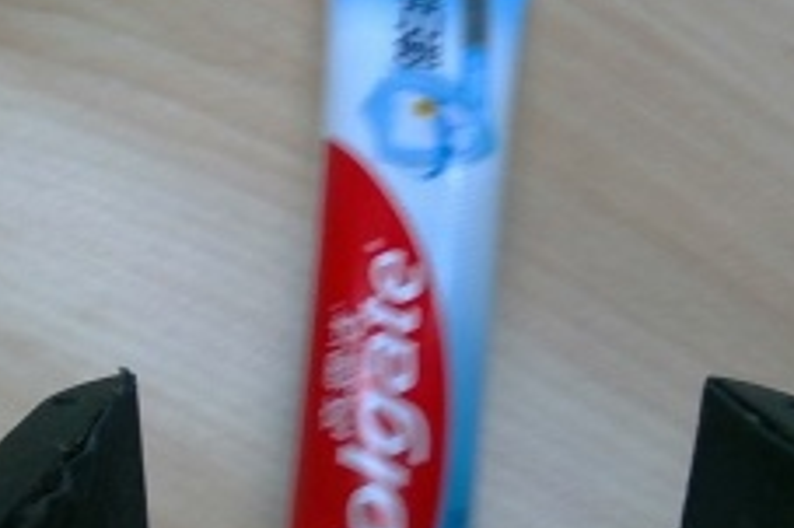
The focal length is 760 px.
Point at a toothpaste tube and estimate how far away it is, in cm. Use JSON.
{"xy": [424, 5], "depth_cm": 18.1}
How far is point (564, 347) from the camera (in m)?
0.188
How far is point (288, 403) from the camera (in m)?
0.178
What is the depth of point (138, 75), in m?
0.195
